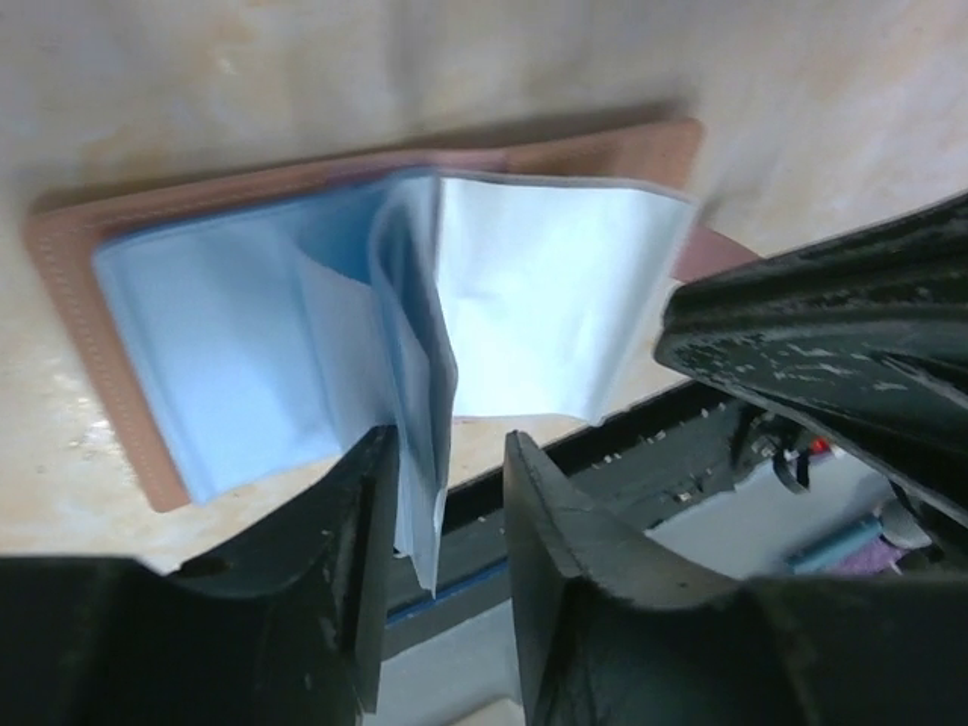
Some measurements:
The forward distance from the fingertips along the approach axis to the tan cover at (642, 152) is 0.075 metres.
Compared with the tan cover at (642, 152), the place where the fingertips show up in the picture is lower.
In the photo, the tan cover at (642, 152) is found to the right of the gripper.
